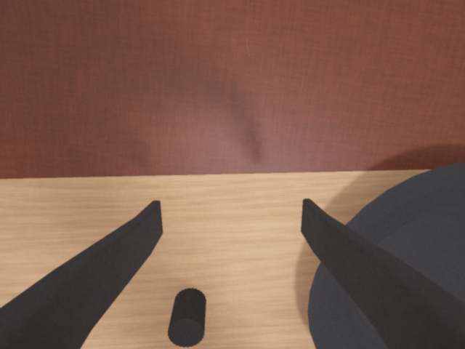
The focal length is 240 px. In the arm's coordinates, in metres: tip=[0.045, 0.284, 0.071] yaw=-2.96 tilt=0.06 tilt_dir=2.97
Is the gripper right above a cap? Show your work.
Cap: at (187, 318)
Going straight down, the gripper lands at: (227, 185)
Offset right in the picture ≈ -0.032 m
Offset up in the picture ≈ -0.094 m
Picture right, in the arm's axes = (cos(yaw), sin(yaw)) = (cos(-2.96), sin(-2.96)) = (-0.984, -0.181)
Picture up, in the arm's axes = (-sin(yaw), cos(yaw)) = (0.181, -0.984)
Move = offset right * picture right + offset up * picture up = -0.032 * (-0.984, -0.181) + (-0.094) * (0.181, -0.984) = (0.014, 0.098) m
New position = tip + move = (0.045, 0.284) + (0.014, 0.098) = (0.059, 0.382) m
Distance to move = sqrt(0.014^2 + 0.098^2) = 0.099 m
Lined up (within 0.02 m)? 0.099 >= 0.02, so no
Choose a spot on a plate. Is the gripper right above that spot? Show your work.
Plate: at (410, 234)
Going straight down, the gripper lands at: (227, 185)
Offset right in the picture ≈ 0.153 m
Offset up in the picture ≈ -0.047 m
Picture right, in the arm's axes = (cos(yaw), sin(yaw)) = (cos(-2.96), sin(-2.96)) = (-0.984, -0.181)
Picture up, in the arm's axes = (-sin(yaw), cos(yaw)) = (0.181, -0.984)
Move = offset right * picture right + offset up * picture up = 0.153 * (-0.984, -0.181) + (-0.047) * (0.181, -0.984) = (-0.159, 0.019) m
New position = tip + move = (0.045, 0.284) + (-0.159, 0.019) = (-0.114, 0.303) m
Distance to move = sqrt((-0.159)^2 + 0.019^2) = 0.160 m
Lined up (within 0.02 m)? 0.160 >= 0.02, so no
